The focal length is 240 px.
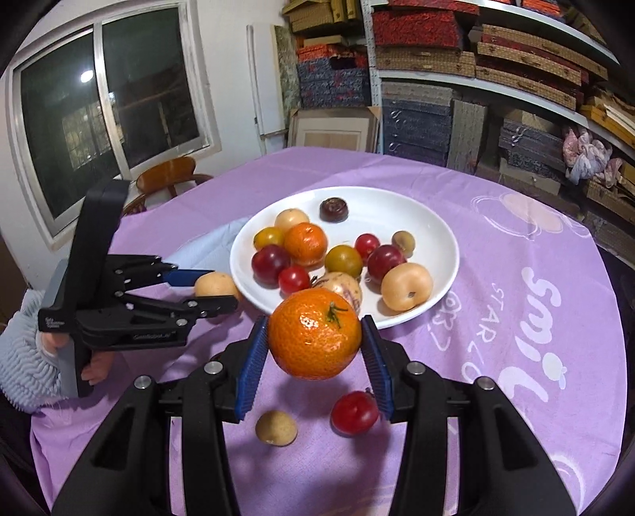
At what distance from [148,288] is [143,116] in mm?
1373

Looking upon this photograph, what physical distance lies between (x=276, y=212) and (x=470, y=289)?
273 millimetres

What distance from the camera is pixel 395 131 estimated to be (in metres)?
1.182

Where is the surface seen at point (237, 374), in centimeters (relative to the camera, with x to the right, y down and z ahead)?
(-2.6, 3.8, 7.4)

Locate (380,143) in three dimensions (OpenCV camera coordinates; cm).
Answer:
(38.9, -68.2, 125.7)

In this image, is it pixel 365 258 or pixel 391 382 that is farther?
pixel 365 258

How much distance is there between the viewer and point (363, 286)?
0.803 feet

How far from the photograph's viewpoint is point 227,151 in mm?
1358

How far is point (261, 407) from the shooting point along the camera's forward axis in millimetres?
166

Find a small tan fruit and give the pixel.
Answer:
(276,428)

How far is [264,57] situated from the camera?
1150 millimetres

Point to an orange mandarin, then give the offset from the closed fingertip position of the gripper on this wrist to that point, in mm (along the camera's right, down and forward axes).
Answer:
(316, 334), offset (0, -6, -30)

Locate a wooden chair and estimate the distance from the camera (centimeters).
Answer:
(167,179), 95.1 centimeters

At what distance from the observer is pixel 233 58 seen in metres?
1.049

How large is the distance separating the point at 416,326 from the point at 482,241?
0.631ft

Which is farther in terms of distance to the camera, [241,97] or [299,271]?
[241,97]

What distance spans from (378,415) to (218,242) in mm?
302

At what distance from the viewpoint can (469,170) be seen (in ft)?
3.375

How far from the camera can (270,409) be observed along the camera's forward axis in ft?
0.540

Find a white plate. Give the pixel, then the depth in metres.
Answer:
[437,254], 0.250 metres

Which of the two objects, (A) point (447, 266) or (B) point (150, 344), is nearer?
(B) point (150, 344)
